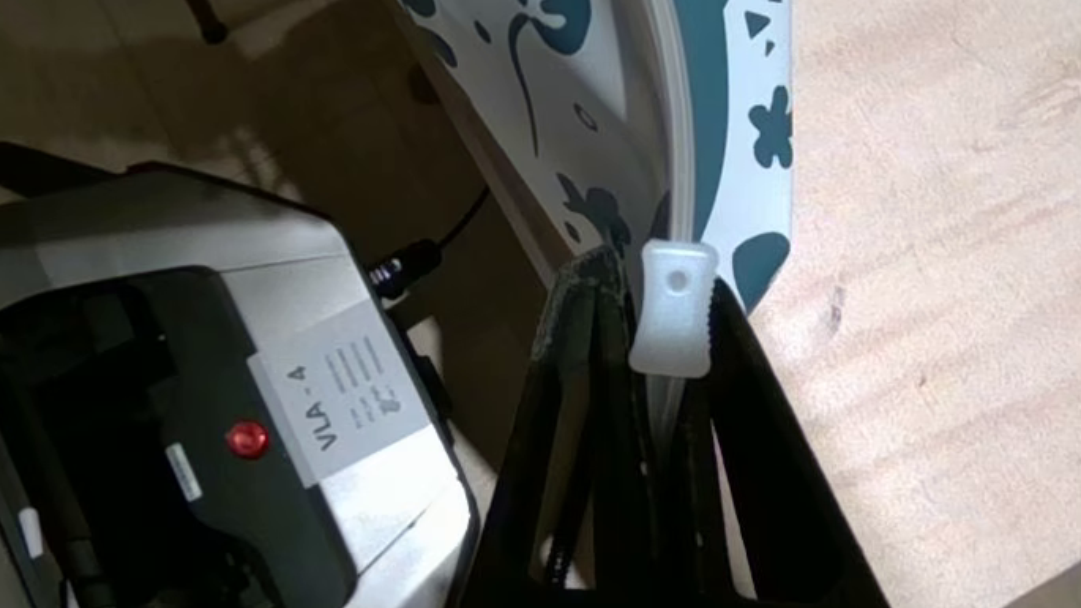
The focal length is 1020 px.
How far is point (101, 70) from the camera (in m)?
1.029
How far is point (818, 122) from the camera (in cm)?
22.3
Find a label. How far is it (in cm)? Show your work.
Pixel: (332, 373)
Opposite edges: (275, 424), (402, 358)
Size in the image = sqrt((402 - 275)^2 + (424 - 358)^2) = 143 px
True size ≈ 10.1 cm
Distance = focal length * true size / size in the image = 1020 * 10.1 / 143 = 72.0 cm
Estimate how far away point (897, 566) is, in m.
0.209
